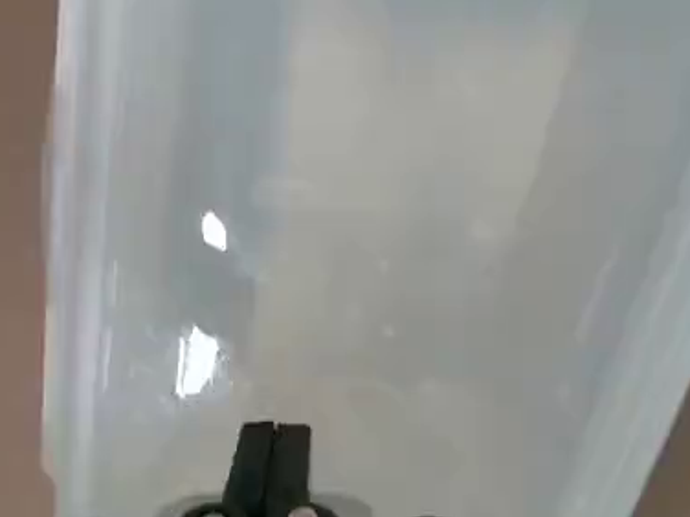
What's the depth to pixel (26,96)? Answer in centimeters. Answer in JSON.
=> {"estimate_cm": 26.6}
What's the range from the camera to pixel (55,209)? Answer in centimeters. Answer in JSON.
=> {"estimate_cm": 28.6}
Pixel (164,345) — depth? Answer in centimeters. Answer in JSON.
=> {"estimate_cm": 31.0}
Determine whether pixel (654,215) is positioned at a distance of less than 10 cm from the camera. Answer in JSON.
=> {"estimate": false}
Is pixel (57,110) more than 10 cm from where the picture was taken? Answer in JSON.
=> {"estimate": true}
